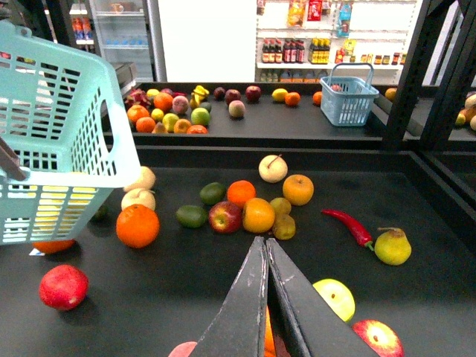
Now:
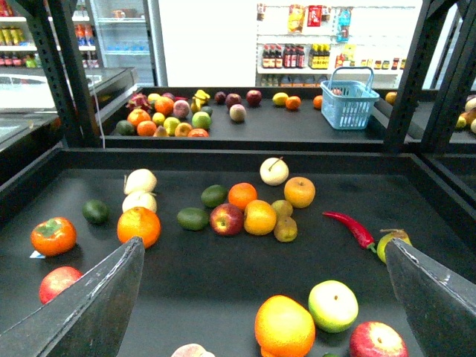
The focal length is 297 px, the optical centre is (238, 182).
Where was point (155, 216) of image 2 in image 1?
[153, 214]
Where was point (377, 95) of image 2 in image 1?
[377, 92]
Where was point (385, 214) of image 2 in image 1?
[383, 212]
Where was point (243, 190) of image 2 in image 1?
[242, 188]
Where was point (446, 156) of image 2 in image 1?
[445, 154]
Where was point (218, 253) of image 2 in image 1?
[217, 251]
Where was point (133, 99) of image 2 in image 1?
[132, 94]
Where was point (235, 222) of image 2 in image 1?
[234, 219]
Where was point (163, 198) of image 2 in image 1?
[162, 196]
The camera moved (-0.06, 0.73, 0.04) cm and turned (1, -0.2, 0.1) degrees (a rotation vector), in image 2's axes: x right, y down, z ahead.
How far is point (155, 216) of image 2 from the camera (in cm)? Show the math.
Same point in image 1: (153, 214)
Lens distortion: small
With the camera's turn undone = (153, 214) rotated by (-1, 0.2, -0.1) degrees = (154, 219)
Parallax in y = 219 − 216 = 3 px, too small to triangulate
Depth by eye ≈ 68.6 cm
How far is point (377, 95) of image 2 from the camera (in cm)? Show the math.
Same point in image 1: (377, 92)
Lens distortion: small
With the camera's turn undone = (377, 92) rotated by (-1, 0.2, -0.1) degrees = (377, 97)
Parallax in y = 97 − 95 = 2 px, too small to triangulate
Depth by eye ≈ 131.8 cm
